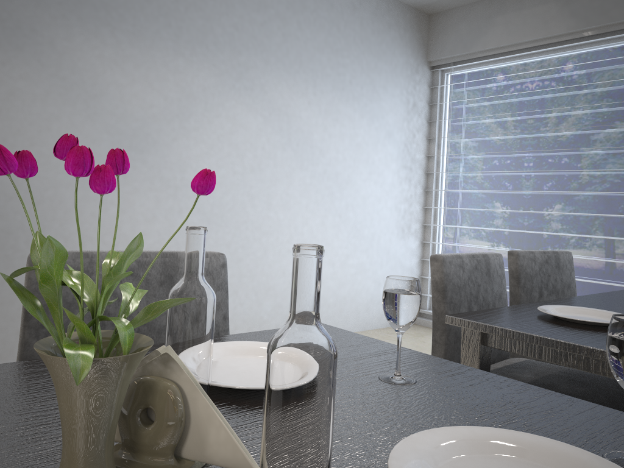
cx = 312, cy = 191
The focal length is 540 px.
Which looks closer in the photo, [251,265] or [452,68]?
[251,265]

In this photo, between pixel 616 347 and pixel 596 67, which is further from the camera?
pixel 596 67

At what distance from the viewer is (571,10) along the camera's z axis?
3519 millimetres

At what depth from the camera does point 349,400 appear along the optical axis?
647 millimetres

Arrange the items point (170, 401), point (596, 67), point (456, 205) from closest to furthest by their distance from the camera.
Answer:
point (170, 401)
point (596, 67)
point (456, 205)

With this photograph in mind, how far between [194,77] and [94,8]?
606 mm

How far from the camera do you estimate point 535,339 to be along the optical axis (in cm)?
109

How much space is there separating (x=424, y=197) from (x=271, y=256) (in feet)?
5.20

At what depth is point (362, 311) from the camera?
3914 mm

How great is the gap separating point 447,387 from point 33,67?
7.93 ft

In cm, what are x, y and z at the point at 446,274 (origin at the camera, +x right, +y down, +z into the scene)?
(36, 22, 142)

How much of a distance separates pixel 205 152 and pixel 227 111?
283 mm

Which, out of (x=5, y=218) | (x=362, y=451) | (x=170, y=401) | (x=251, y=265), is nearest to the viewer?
(x=170, y=401)

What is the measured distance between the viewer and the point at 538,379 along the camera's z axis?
137cm

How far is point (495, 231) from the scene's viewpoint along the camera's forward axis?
400 centimetres

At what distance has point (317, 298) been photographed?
1.27 feet

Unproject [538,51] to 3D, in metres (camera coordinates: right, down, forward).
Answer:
(1.59, -0.98, 3.77)

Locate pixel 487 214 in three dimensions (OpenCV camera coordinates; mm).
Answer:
(1320, 170, 4060)

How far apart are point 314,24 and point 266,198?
1217 mm

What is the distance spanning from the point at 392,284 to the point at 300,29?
301 cm

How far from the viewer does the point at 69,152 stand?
38 centimetres

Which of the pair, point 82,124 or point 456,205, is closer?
point 82,124

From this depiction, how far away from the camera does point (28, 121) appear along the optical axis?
245cm
